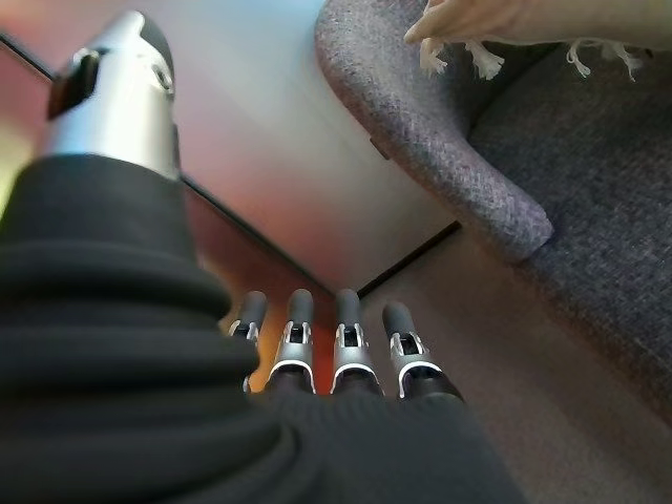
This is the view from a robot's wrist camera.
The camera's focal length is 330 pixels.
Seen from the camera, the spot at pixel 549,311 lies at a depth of 40.4 cm.
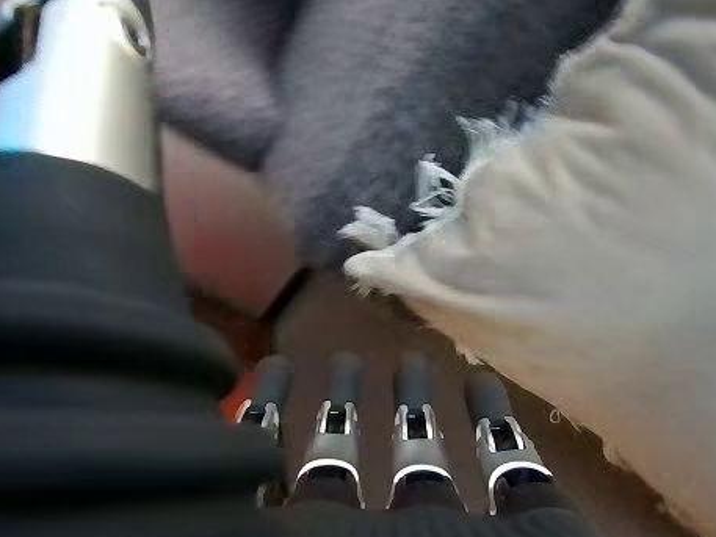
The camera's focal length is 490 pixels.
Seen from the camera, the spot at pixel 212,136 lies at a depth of 48.7 cm.
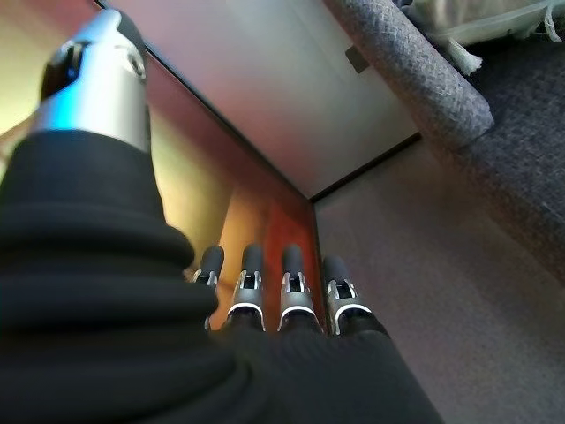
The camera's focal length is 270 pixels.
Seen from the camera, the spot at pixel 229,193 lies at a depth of 73.8 cm.
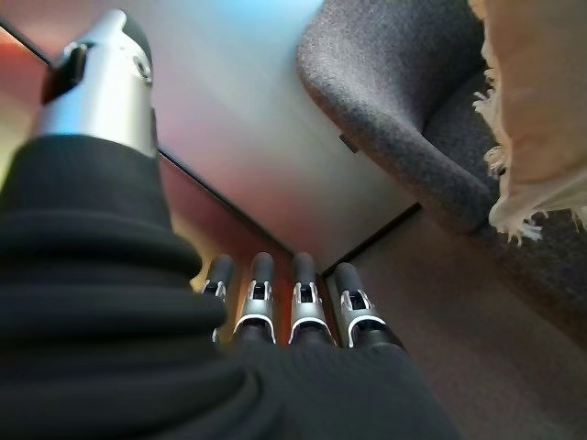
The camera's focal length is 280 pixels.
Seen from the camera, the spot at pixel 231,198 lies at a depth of 104.4 cm.
